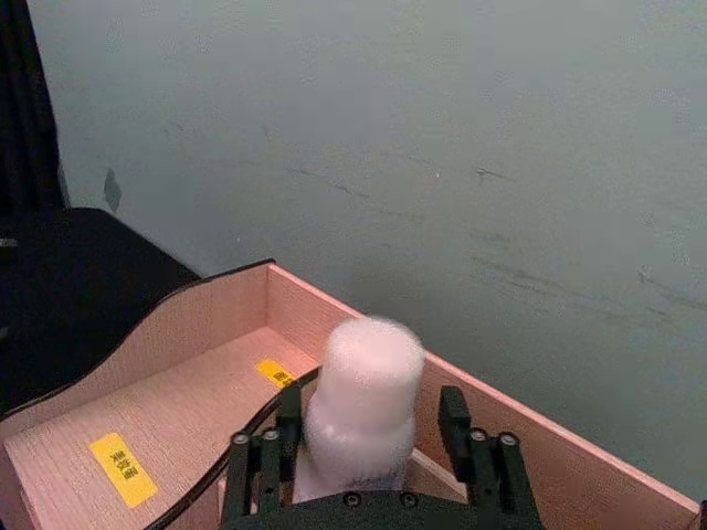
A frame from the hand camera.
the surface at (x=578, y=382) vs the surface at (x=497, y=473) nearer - the surface at (x=497, y=473)
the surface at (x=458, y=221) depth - 31.0 centimeters
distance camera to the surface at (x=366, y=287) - 38.9 centimeters
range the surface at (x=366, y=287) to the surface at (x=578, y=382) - 18.1 centimeters
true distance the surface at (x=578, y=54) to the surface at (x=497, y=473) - 21.9 centimeters
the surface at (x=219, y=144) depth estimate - 47.5 centimeters
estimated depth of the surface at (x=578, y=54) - 23.2 centimeters
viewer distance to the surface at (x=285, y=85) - 38.3 centimeters
